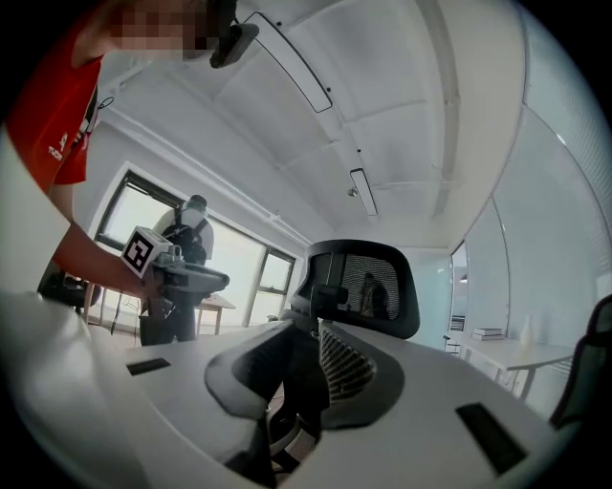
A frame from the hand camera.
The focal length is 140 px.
what depth is the surface at (x=236, y=267) at
Use cm. Return JSON.
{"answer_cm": 259}

For my depth test, please say which of the surface at (x=389, y=284) and the surface at (x=232, y=209) is the farther object. Return JSON.
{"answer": "surface at (x=232, y=209)"}

Which one is closer up, the surface at (x=209, y=146) or the surface at (x=391, y=169)? Return JSON.
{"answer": "surface at (x=209, y=146)"}

Estimate the distance from the camera to the surface at (x=289, y=201). Use cm. Return JSON.
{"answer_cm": 299}

Could you work out the distance between the surface at (x=389, y=284) and the surface at (x=236, y=267)? Use cm. Return JSON.
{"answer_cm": 276}

